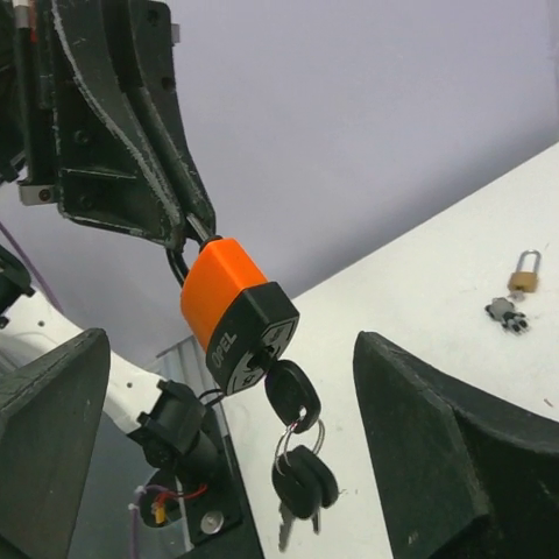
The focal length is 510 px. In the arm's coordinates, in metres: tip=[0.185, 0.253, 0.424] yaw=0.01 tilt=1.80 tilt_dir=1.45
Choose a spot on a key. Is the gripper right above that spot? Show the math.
Key: pixel (290, 390)
Going straight down, the gripper lands at: (283, 413)
Offset right in the image ≈ 0.005 m
Offset up in the image ≈ 0.005 m
Image right, in the arm's axes = (cos(yaw), sin(yaw)) = (cos(0.01), sin(0.01)) = (1.000, 0.010)
Image up, in the arm's axes = (-sin(yaw), cos(yaw)) = (-0.010, 1.000)
Move = offset right × image right + offset up × image up = 0.005 × (1.000, 0.010) + 0.005 × (-0.010, 1.000) = (0.005, 0.005) m
New position = tip + move = (0.185, 0.253) + (0.005, 0.005) = (0.190, 0.258) m
Length of the move = √(0.005² + 0.005²) = 0.007 m
Lined up (within 0.02 m)? 0.007 < 0.02, so yes
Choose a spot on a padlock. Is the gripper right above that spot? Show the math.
Padlock: pixel (235, 305)
Going straight down, the gripper lands at: (283, 413)
Offset right in the image ≈ -0.001 m
Offset up in the image ≈ 0.023 m
Image right, in the arm's axes = (cos(yaw), sin(yaw)) = (cos(0.01), sin(0.01)) = (1.000, 0.010)
Image up, in the arm's axes = (-sin(yaw), cos(yaw)) = (-0.010, 1.000)
Move = offset right × image right + offset up × image up = -0.001 × (1.000, 0.010) + 0.023 × (-0.010, 1.000) = (-0.001, 0.023) m
New position = tip + move = (0.185, 0.253) + (-0.001, 0.023) = (0.184, 0.276) m
Length of the move = √((-0.001)² + 0.023²) = 0.023 m
Lined up (within 0.02 m)? 0.023 ≥ 0.02, so no
